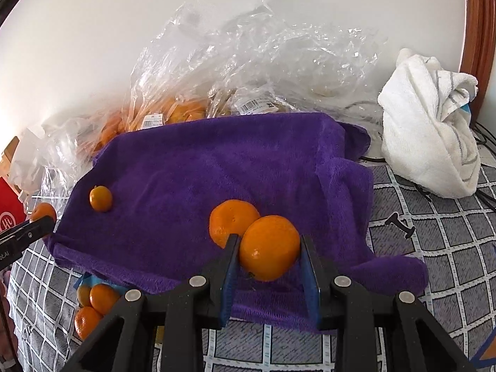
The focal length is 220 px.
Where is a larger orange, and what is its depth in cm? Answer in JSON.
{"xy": [270, 245], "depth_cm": 10.4}
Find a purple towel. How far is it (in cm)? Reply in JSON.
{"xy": [292, 164], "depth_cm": 23.9}
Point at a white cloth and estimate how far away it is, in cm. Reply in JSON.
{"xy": [428, 140], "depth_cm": 16.3}
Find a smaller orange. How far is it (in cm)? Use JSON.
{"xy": [100, 196], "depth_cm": 20.8}
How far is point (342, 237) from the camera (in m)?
0.146
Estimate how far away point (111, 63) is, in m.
0.312
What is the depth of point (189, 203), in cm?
21.7
